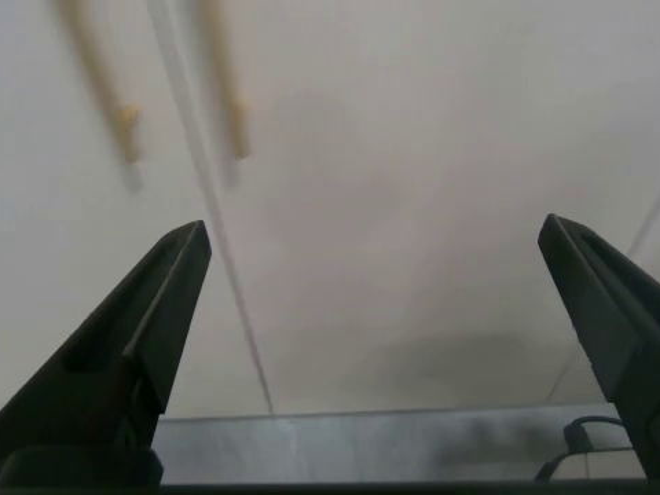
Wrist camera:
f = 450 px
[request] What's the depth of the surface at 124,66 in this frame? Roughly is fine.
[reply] ~30 cm.
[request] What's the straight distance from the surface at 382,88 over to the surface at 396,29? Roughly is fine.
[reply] ~4 cm.
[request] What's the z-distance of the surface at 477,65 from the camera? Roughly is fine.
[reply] ~30 cm.
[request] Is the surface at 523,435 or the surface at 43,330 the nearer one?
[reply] The surface at 43,330.
